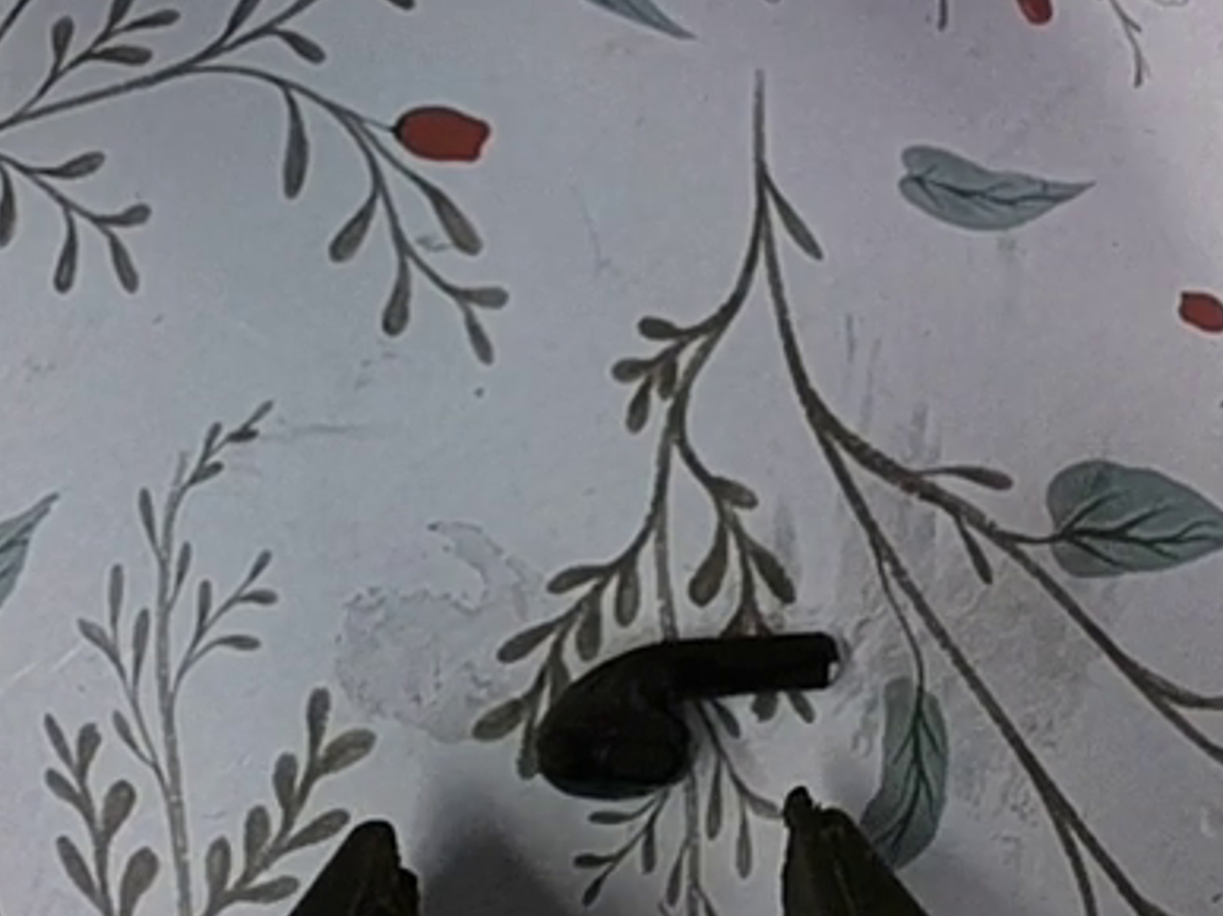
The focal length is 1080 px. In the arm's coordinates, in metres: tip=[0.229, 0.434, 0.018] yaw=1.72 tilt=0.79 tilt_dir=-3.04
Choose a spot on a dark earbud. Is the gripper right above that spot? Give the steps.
Dark earbud: at (614, 731)
Going straight down, the gripper lands at: (595, 849)
Error right in the image ≈ 0.002 m
Error up in the image ≈ 0.014 m
Image right, in the arm's axes = (cos(yaw), sin(yaw)) = (cos(1.72), sin(1.72)) = (-0.149, 0.989)
Image up, in the arm's axes = (-sin(yaw), cos(yaw)) = (-0.989, -0.149)
Move = error right · image right + error up · image up = 0.002 · (-0.149, 0.989) + 0.014 · (-0.989, -0.149) = (-0.014, 0.000) m
New position = tip + move = (0.229, 0.434) + (-0.014, 0.000) = (0.215, 0.434) m
Distance to move = √((-0.014)² + 0.000²) = 0.014 m
Lined up (within 0.02 m)? 0.014 < 0.02, so yes
